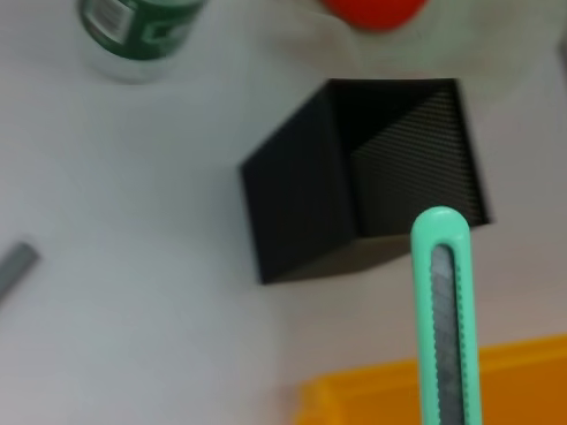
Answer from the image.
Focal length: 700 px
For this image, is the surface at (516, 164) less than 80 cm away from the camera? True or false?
True
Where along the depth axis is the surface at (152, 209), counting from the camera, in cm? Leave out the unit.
36.7
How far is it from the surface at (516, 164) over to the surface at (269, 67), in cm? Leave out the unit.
18.6
